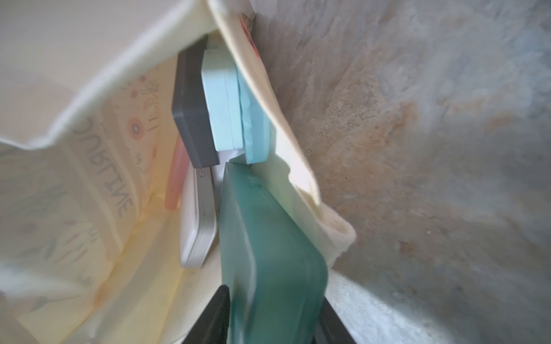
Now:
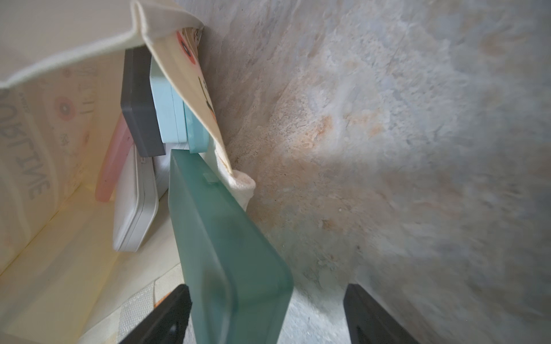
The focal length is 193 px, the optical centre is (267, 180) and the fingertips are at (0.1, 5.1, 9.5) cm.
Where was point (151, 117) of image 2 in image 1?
[204, 122]
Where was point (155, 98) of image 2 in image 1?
[208, 99]
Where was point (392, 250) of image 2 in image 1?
[527, 308]
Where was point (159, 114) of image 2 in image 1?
[212, 118]
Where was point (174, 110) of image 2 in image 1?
[229, 112]
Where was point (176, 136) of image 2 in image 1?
[231, 143]
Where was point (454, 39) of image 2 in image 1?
out of view
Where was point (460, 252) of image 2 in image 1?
out of view
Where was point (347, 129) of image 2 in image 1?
[443, 120]
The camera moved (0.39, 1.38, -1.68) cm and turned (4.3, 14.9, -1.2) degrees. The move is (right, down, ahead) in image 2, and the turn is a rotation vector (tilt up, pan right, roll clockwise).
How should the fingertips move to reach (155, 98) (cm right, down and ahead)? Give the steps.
Same point in image 1: (208, 99)
Lens distortion: small, but non-square pixels can throw off triangulation
Depth ≈ 14.7 cm
Right of the camera ≈ -8.5 cm
Down from the camera ≈ -5.9 cm
Offset = (right, down, depth) − fingertips = (-8.5, -5.9, 14.7) − (0.1, 5.1, 9.5) = (-8.6, -11.0, 5.2) cm
Between the fingers? no
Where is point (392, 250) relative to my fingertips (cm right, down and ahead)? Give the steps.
Same point in image 1: (527, 308)
Lens distortion: small
Without the rotation = (527, 308) rotated by (-4.3, -14.9, 1.2) degrees = (426, 299)
Shift in y = 299 − 250 = 49 px
Pixels from centre = 299 − 180 = 119 px
Depth = (focal length × move down − pixels from centre × move ahead) ÷ shift = (193 × 1.38 − 119 × (-1.68)) ÷ 49 = (266.34 − (-199.92)) ÷ 49 = 466.26 ÷ 49 = 9.5 cm
Right of the camera ≈ 6.2 cm
Down from the camera ≈ 3.2 cm
Offset = (right, down, depth) − fingertips = (6.2, 3.2, 9.5) − (0.1, 5.1, 9.5) = (6.1, -1.9, 0.0) cm
Between the fingers? no
